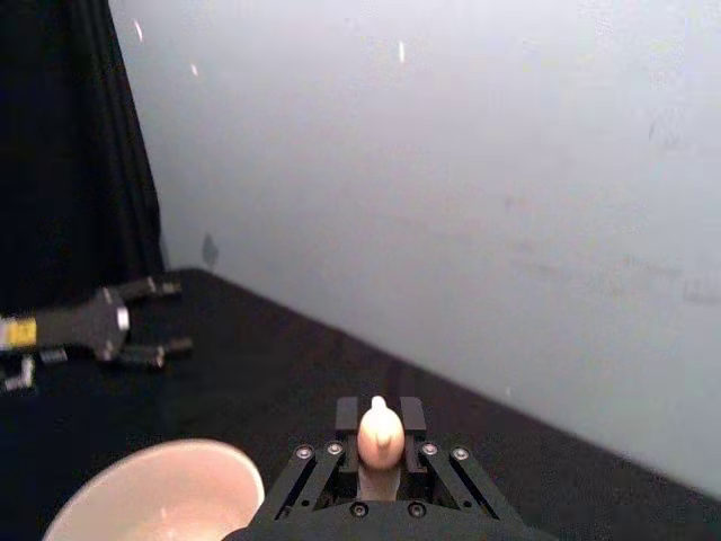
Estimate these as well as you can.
**Question:** How far off is point 657,397 from the dark curtain at pixel 79,148?
**Answer:** Close to 1055 mm.

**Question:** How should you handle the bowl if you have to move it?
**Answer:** Grip it gently by the rim and keep it level so that it doesn't tip.

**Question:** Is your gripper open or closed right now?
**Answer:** Closed around a small pale object

**Question:** What's the 3D distance point 578,334 to point 432,37?
**Answer:** Best guess: 313 mm.

**Question:** I want to know how far point 657,397 is from the camera.
**Answer:** Maybe 375 mm.

**Question:** What's the camera's distance to point 179,431?
**Answer:** Somewhere near 470 mm.

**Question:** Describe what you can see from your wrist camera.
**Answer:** A dark surface runs alongside a pale grey wall, with a black curtain at the left. A light pinkish bowl sits at the lower left, and another robot gripper reaches in from the left edge. At the bottom, my own gripper has a small, pale, rounded object between its fingers.

